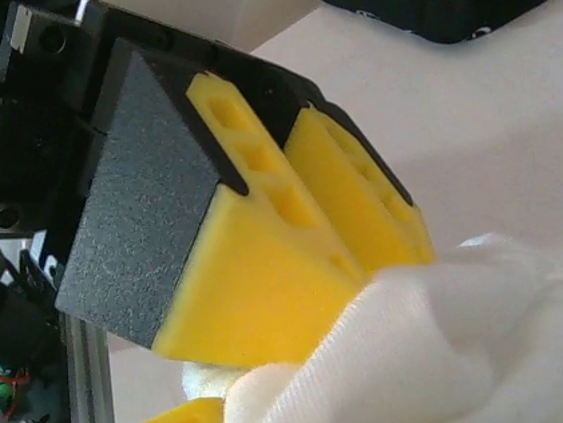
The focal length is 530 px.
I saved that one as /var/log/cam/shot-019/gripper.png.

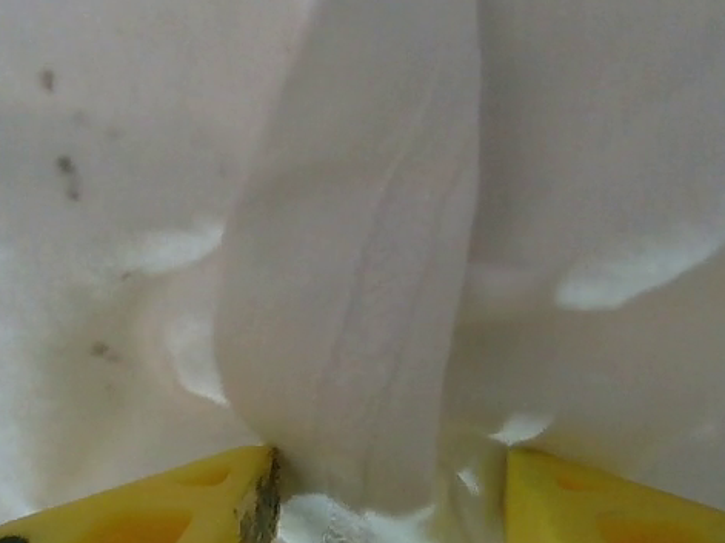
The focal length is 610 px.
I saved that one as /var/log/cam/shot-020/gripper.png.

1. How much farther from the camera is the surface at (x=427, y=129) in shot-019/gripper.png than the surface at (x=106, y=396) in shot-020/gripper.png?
315 mm
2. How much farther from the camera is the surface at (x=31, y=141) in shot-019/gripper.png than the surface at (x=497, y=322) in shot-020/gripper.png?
30 mm
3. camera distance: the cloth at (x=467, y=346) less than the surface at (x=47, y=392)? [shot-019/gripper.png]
Yes
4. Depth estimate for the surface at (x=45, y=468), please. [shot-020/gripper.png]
111 mm
